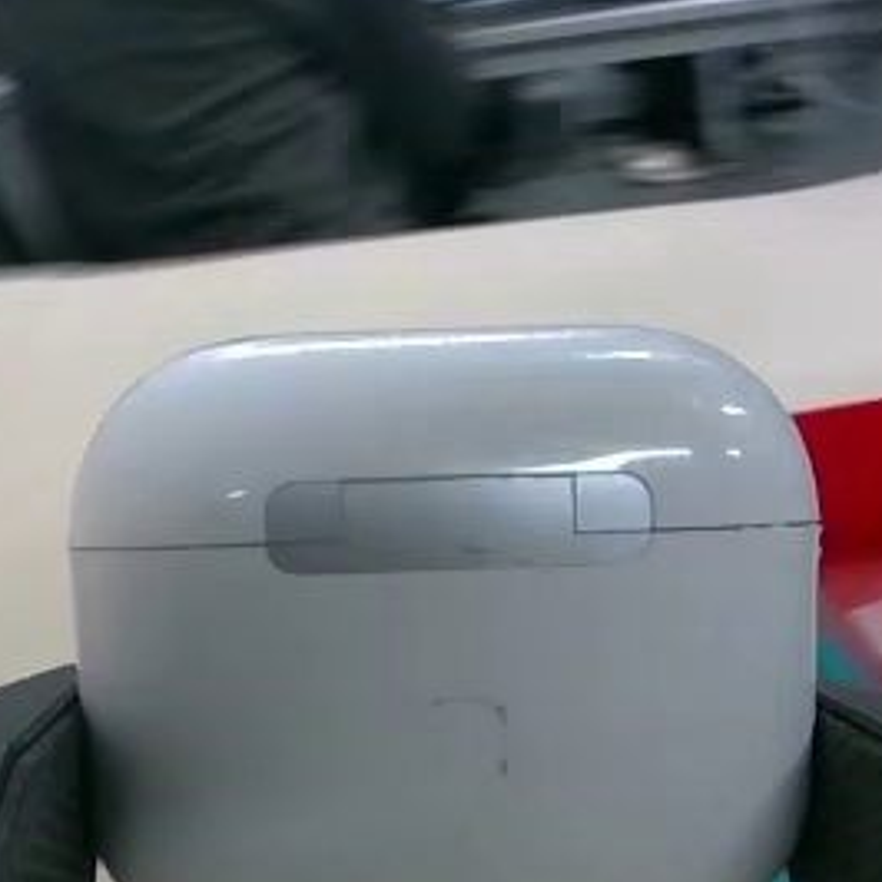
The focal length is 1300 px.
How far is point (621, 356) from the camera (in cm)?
8.7
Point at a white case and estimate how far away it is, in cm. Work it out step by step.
Location: (449, 608)
Opposite edges: (77, 659), (812, 632)
Size in pixels = sqrt((812 - 77)^2 + (659 - 632)^2) = 735 px
Real size: about 5.2 cm
Depth = focal length * real size / size in pixels = 1300 * 5.2 / 735 = 9.2 cm
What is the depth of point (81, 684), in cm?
9.5
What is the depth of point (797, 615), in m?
0.090
